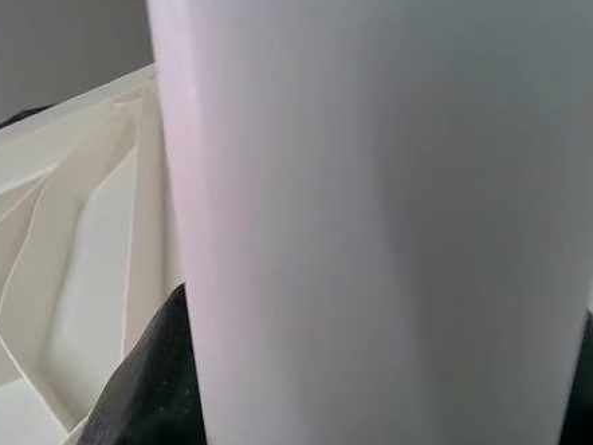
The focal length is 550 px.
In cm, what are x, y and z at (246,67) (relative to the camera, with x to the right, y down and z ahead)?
(-0.4, -1.4, 4.9)

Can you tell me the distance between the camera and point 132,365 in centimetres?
6.5

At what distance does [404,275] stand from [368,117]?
1.6 cm

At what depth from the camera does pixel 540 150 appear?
0.051 meters

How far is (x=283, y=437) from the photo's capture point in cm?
5.4

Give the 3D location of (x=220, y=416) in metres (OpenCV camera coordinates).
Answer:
(-0.008, 0.020, 0.057)

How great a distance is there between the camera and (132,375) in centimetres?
6.3

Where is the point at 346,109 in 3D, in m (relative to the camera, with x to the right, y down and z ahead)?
(0.004, -0.010, 0.048)

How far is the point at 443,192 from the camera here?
5.1cm

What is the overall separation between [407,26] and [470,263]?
24 millimetres

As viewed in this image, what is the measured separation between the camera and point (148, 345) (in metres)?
0.067

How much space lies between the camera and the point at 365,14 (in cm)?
4.5

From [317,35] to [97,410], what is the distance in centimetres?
4.7

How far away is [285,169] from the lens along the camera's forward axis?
5.1 centimetres

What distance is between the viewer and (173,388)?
0.201 feet
